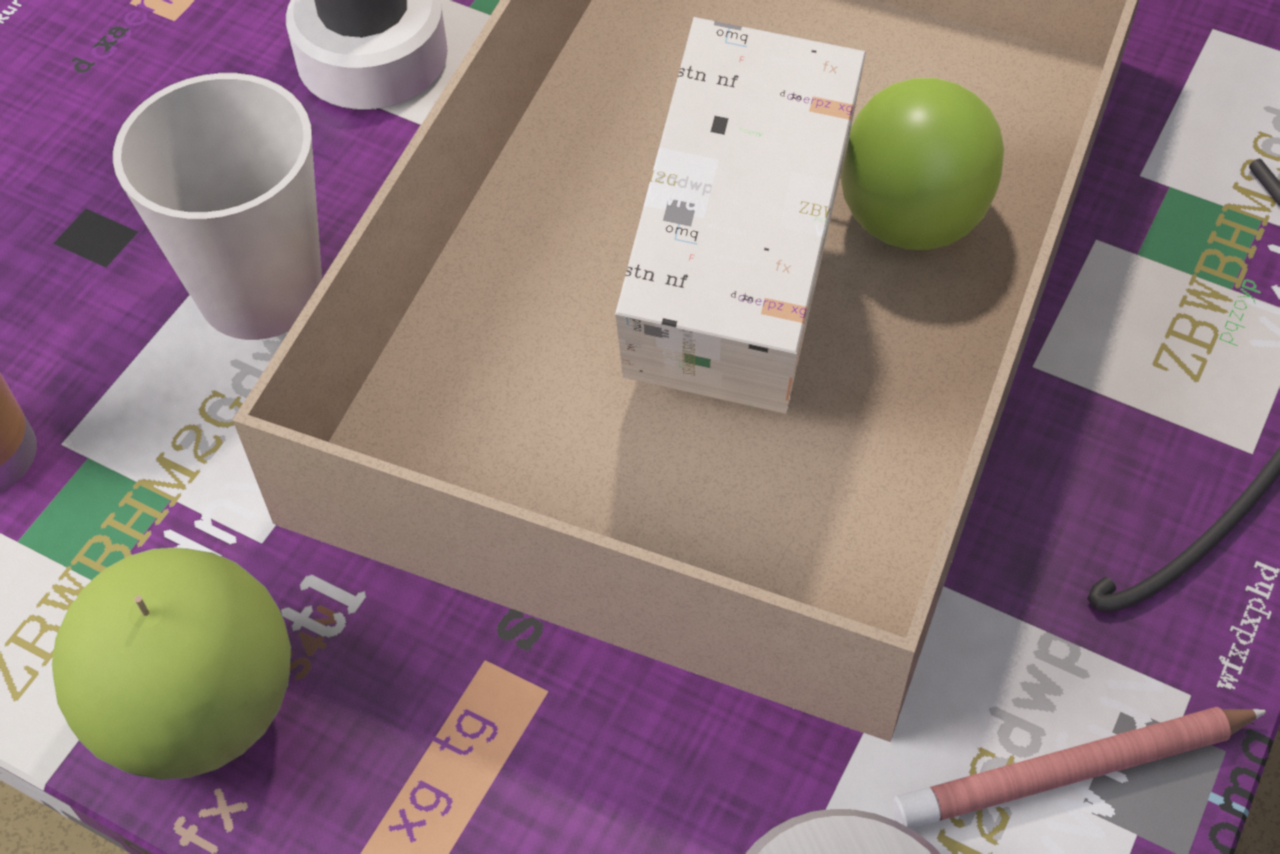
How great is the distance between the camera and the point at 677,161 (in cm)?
64.2

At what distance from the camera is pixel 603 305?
2.428ft

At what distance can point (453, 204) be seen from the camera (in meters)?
0.754

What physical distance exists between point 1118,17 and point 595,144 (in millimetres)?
254

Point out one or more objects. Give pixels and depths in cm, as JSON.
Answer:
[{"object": "marker", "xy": [1069, 766], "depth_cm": 60.8}]

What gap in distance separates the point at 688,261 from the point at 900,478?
134mm

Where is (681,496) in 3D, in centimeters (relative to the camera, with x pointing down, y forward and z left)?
(2.8, 68.5, -1.7)

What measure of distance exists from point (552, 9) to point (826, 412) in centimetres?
24.3

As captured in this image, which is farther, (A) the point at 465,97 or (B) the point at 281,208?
(A) the point at 465,97

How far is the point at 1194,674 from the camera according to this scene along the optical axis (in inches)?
25.23

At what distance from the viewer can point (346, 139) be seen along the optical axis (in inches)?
31.57

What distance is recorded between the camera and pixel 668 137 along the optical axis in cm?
64.5

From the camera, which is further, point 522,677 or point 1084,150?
point 1084,150

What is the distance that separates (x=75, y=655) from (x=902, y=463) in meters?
0.327

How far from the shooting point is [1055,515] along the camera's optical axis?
0.681 m

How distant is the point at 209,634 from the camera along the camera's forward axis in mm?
578

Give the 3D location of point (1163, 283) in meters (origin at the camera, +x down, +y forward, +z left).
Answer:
(-0.063, 0.745, -0.230)

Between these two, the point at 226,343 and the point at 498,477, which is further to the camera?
the point at 226,343
